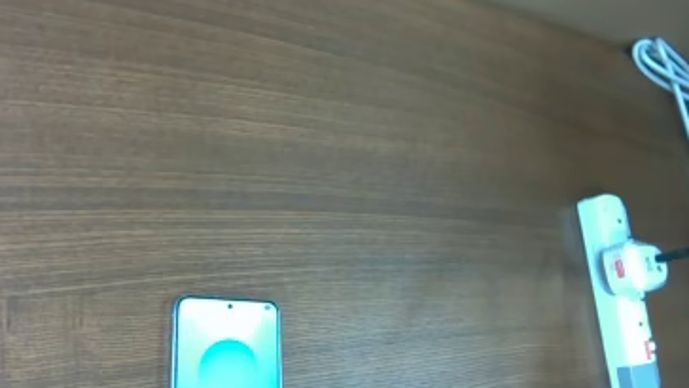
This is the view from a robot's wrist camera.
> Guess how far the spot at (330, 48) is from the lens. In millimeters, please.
Approximately 504 mm.
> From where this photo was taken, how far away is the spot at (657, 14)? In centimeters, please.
Close to 72.7 cm.
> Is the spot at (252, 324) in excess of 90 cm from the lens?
No
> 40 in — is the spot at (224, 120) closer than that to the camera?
Yes
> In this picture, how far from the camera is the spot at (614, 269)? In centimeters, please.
I'd estimate 58.8 cm.
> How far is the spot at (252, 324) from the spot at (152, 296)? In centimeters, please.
6.5 cm
